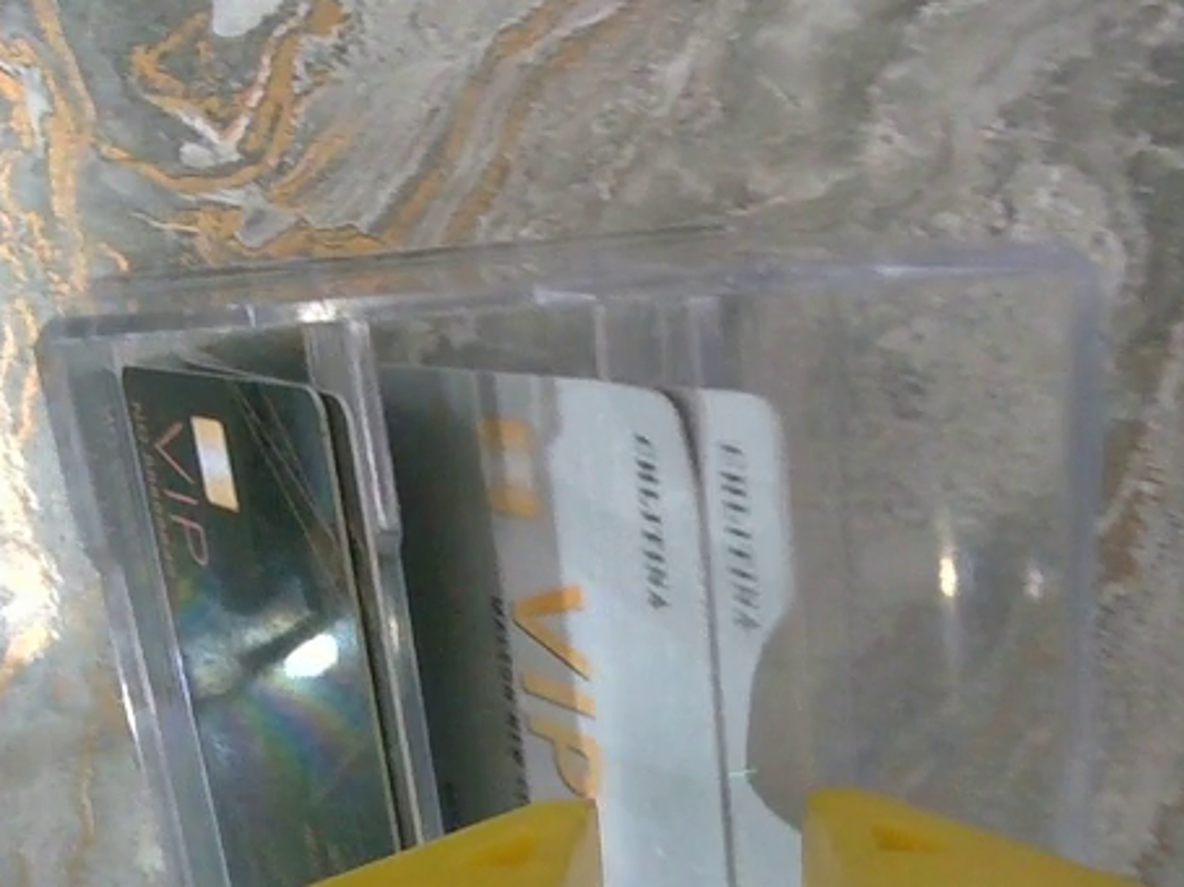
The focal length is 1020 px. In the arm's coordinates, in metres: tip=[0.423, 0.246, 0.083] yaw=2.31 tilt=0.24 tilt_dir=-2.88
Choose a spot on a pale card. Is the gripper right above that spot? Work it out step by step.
Pale card: at (628, 675)
Where the gripper would land: (685, 782)
Offset right in the image: about -0.005 m
Offset up in the image: about 0.008 m
Image right, in the arm's axes = (cos(yaw), sin(yaw)) = (cos(2.31), sin(2.31)) = (-0.674, 0.739)
Image up, in the arm's axes = (-sin(yaw), cos(yaw)) = (-0.739, -0.674)
Move = offset right * image right + offset up * image up = -0.005 * (-0.674, 0.739) + 0.008 * (-0.739, -0.674) = (-0.003, -0.009) m
Target = tip + move = (0.423, 0.246) + (-0.003, -0.009) = (0.420, 0.237) m
Length of the move = sqrt((-0.003)^2 + (-0.009)^2) = 0.009 m
Lined up (within 0.02 m)? 0.009 < 0.02, so yes
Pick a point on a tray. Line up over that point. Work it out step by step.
Tray: at (956, 492)
Where the gripper would land: (685, 782)
Offset right in the image: about 0.049 m
Offset up in the image: about 0.011 m
Image right, in the arm's axes = (cos(yaw), sin(yaw)) = (cos(2.31), sin(2.31)) = (-0.674, 0.739)
Image up, in the arm's axes = (-sin(yaw), cos(yaw)) = (-0.739, -0.674)
Move = offset right * image right + offset up * image up = 0.049 * (-0.674, 0.739) + 0.011 * (-0.739, -0.674) = (-0.041, 0.029) m
Target = tip + move = (0.423, 0.246) + (-0.041, 0.029) = (0.382, 0.275) m
Length of the move = sqrt((-0.041)^2 + 0.029^2) = 0.050 m
Already lined up (within 0.02 m)? 0.050 >= 0.02, so no
